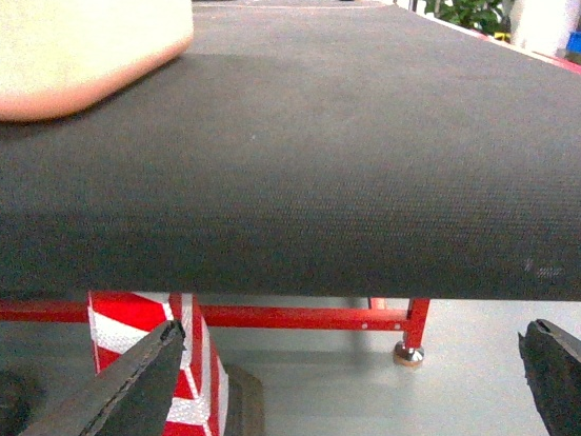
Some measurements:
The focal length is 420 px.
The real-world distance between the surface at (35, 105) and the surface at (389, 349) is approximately 1243 mm.
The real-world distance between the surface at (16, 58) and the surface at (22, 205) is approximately 82 mm.
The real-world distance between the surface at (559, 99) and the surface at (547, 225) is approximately 181 mm.
